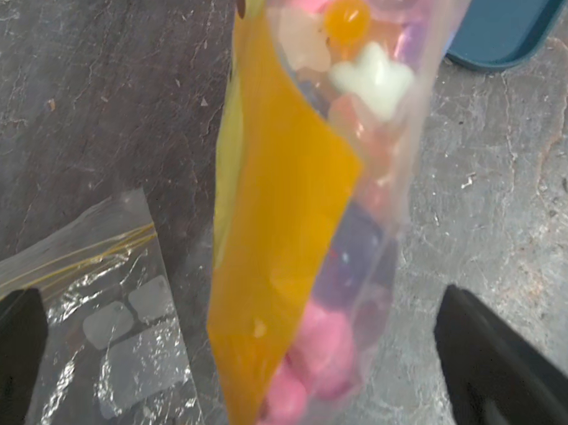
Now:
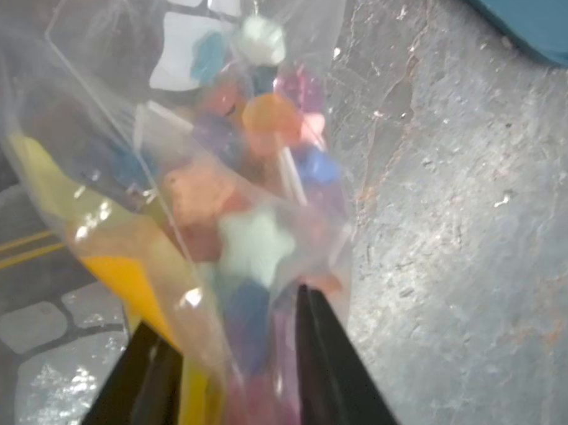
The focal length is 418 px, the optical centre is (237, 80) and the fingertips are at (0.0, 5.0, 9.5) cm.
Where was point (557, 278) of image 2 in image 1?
[529, 240]
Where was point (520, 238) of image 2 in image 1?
[489, 211]
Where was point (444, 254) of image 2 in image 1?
[425, 232]
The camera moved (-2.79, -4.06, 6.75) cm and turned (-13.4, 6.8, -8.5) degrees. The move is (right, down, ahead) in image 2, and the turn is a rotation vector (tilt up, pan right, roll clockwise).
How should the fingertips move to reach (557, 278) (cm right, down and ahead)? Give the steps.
In image 1: (529, 240)
Lens distortion: small
Without the rotation = (529, 240) rotated by (13.4, -6.8, 8.5) degrees = (429, 161)
Shift in x = 429 - 557 = -128 px
Pixels from centre = 429 - 237 = 192 px
Depth = (focal length × move right - pixels from centre × move ahead) / shift = (418 × (-2.79) - 192 × 6.75) / (-128) = (-1166.22 - 1296) / (-128) = -2462.22 / (-128) = 19.2 cm
Right of the camera ≈ 14.7 cm
Down from the camera ≈ 8.6 cm
From the fingertips = (right, down, depth) - fingertips = (14.7, 8.6, 19.2) - (0.0, 5.0, 9.5) = (14.7, 3.6, 9.7) cm
Between the fingers? no
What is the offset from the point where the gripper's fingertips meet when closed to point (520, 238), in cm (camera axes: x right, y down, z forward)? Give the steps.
In image 1: (489, 211)
Lens distortion: small
Without the rotation = (489, 211) rotated by (13.4, -6.8, 8.5) degrees = (403, 133)
Shift in x = 403 - 520 = -117 px
Pixels from centre = 403 - 237 = 166 px
Depth = (focal length × move right - pixels from centre × move ahead) / shift = (418 × (-2.79) - 166 × 6.75) / (-117) = (-1166.22 - 1120.5) / (-117) = -2286.72 / (-117) = 19.5 cm
Right of the camera ≈ 13.2 cm
Down from the camera ≈ 7.0 cm
From the fingertips = (right, down, depth) - fingertips = (13.2, 7.0, 19.5) - (0.0, 5.0, 9.5) = (13.2, 2.0, 10.0) cm
Between the fingers? no
